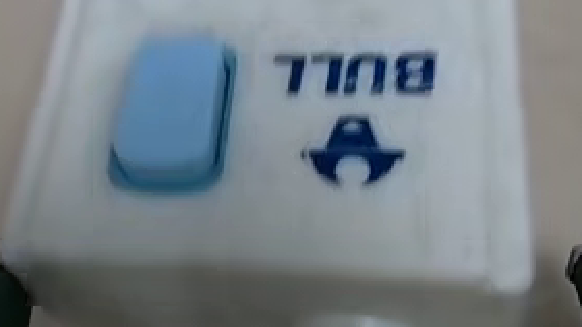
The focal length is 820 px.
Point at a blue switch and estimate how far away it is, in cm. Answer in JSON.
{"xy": [172, 123], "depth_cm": 8.8}
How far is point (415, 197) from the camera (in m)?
0.084
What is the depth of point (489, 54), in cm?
9.1
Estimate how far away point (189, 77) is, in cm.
9.1
